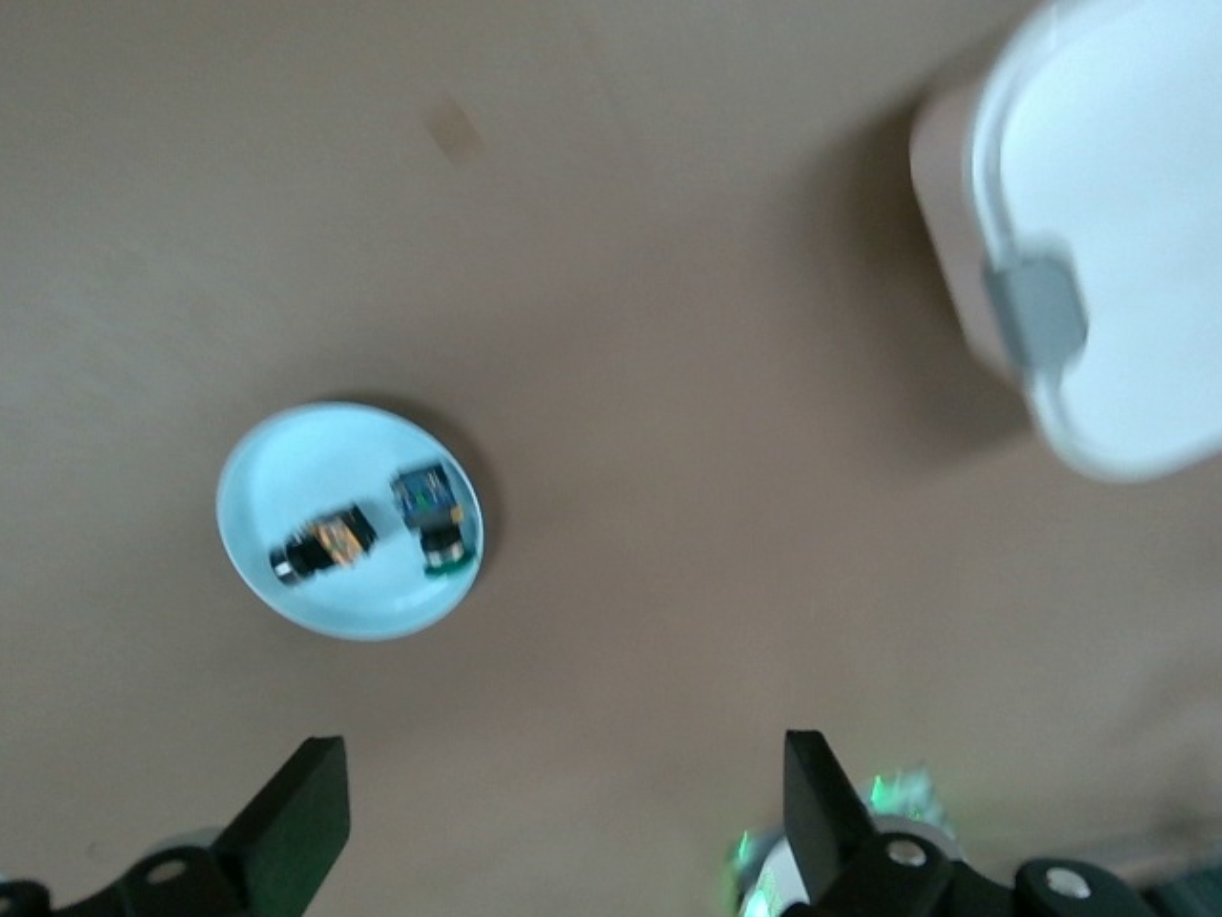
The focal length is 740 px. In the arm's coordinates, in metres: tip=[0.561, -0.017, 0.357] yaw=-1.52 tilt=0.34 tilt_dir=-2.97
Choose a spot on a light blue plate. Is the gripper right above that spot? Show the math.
Light blue plate: at (316, 459)
Going straight down, the gripper lands at: (577, 335)
Error right in the image ≈ -0.187 m
Error up in the image ≈ -0.083 m
Image right, in the arm's axes = (cos(yaw), sin(yaw)) = (cos(-1.52), sin(-1.52)) = (0.051, -0.999)
Image up, in the arm's axes = (-sin(yaw), cos(yaw)) = (0.999, 0.051)
Move = error right × image right + error up × image up = -0.187 × (0.051, -0.999) + (-0.083) × (0.999, 0.051) = (-0.092, 0.183) m
New position = tip + move = (0.561, -0.017) + (-0.092, 0.183) = (0.469, 0.166) m
Length of the move = √((-0.092)² + 0.183²) = 0.205 m
Lined up (within 0.02 m)? 0.205 ≥ 0.02, so no
